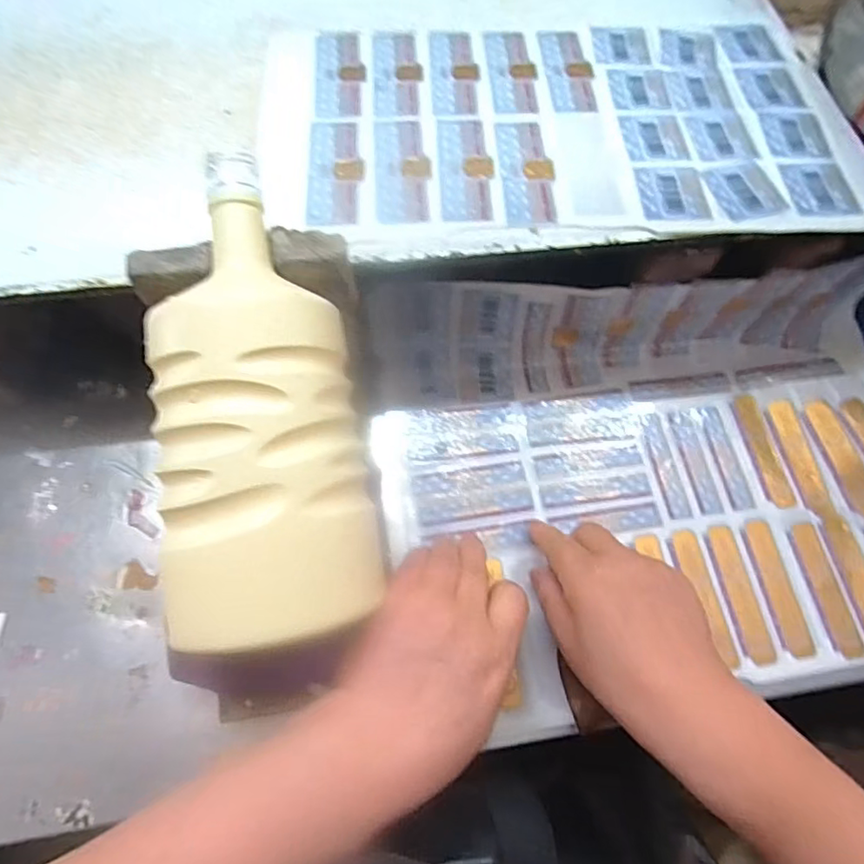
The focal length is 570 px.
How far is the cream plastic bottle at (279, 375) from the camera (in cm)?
29.6
